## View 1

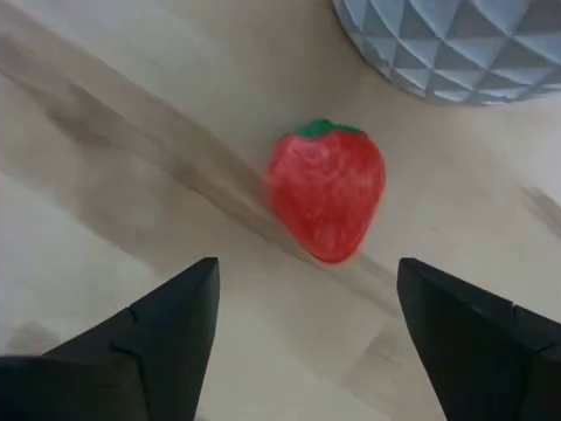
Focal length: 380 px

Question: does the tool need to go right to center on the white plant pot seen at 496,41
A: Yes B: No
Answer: A

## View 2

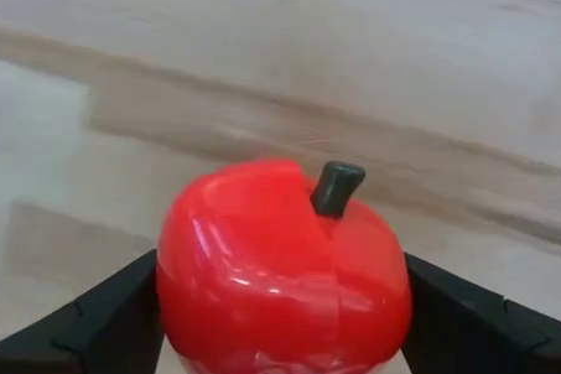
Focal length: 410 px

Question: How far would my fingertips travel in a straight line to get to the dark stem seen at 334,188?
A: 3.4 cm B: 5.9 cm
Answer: A

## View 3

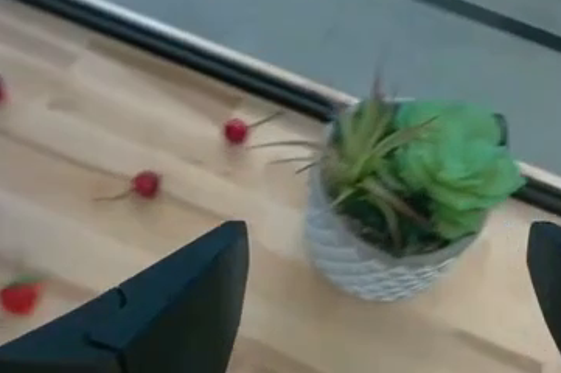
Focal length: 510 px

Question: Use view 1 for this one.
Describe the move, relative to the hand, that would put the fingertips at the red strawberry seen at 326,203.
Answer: 0.4 cm to the right / 1.2 cm up / 2.7 cm forward.

